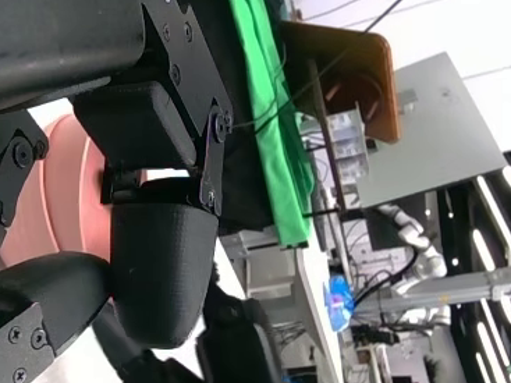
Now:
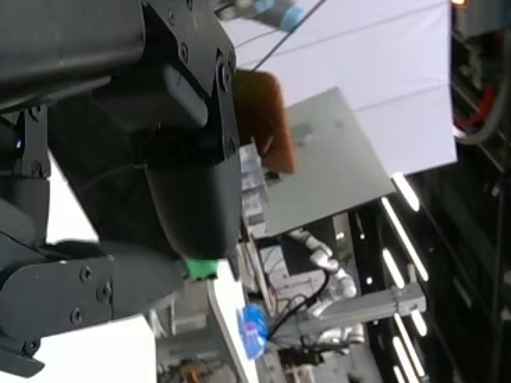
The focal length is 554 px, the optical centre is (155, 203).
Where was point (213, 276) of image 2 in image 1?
[304, 244]
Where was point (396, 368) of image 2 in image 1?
[478, 355]
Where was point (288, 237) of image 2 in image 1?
[377, 211]
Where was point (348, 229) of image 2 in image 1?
[436, 206]
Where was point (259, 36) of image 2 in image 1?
out of view
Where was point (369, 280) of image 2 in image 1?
[455, 261]
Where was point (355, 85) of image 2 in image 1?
[464, 51]
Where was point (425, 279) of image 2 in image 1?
out of view
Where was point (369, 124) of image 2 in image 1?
[476, 94]
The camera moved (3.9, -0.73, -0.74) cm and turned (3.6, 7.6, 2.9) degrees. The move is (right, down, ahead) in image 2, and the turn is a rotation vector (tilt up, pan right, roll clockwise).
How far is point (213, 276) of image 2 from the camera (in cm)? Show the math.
Same point in image 1: (304, 244)
Lens distortion: small
Without the rotation = (304, 244) rotated by (-3.6, -7.6, -2.9) degrees = (231, 272)
Shift in x = 231 - 213 = 18 px
Pixels from centre = 231 - 155 = 76 px
Depth = (focal length · move right - pixels from centre · move ahead) / shift = (554 · 3.9 - 76 · (-0.74)) / 18 = (2160.6 - (-56.24)) / 18 = 2216.84 / 18 = 123.2 cm
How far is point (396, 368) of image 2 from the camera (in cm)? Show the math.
Same point in image 1: (478, 355)
Lens distortion: small
Without the rotation = (478, 355) rotated by (-3.6, -7.6, -2.9) degrees = (398, 368)
Shift in x = 398 - 396 = 2 px, too small to triangulate
Estimated depth ≈ 529.1 cm
